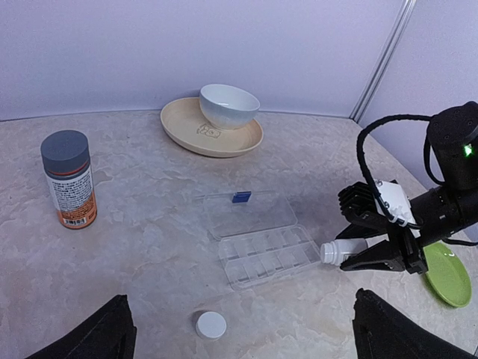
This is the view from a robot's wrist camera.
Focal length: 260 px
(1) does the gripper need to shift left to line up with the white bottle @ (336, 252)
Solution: no
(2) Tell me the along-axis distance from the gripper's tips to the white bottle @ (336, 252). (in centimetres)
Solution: 16.6
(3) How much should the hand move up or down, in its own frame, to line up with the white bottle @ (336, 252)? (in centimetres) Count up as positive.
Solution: -12.3
